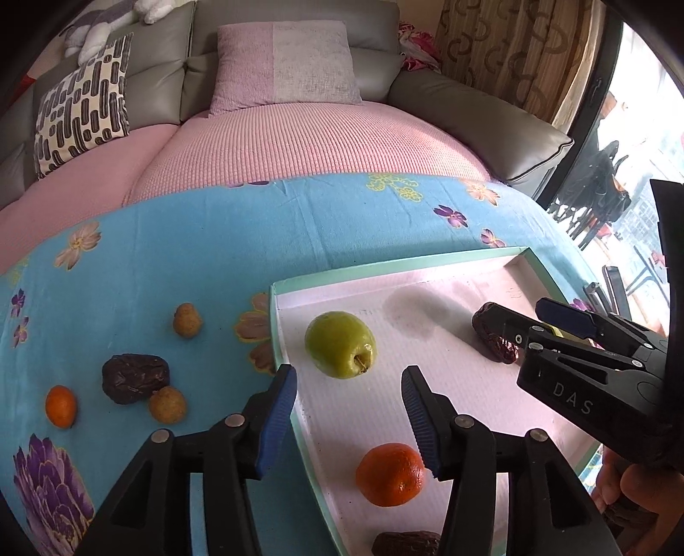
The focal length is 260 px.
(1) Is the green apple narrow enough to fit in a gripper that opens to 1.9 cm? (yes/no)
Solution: No.
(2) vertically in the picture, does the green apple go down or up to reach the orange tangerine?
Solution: down
